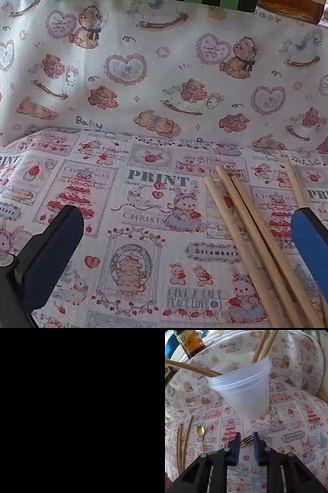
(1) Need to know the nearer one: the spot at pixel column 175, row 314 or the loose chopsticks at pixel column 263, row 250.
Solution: the spot at pixel column 175, row 314
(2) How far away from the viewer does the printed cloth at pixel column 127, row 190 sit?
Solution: approximately 20.8 cm
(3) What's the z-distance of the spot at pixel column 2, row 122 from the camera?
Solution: approximately 23.8 cm
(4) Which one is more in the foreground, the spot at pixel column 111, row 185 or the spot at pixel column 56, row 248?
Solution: the spot at pixel column 56, row 248
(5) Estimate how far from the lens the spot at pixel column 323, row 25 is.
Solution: approximately 17.9 cm
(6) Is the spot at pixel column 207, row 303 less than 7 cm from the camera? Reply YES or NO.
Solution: NO
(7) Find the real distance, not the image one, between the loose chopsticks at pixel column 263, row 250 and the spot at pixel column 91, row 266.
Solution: approximately 12.2 cm
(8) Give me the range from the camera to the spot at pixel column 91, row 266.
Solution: approximately 15.3 cm
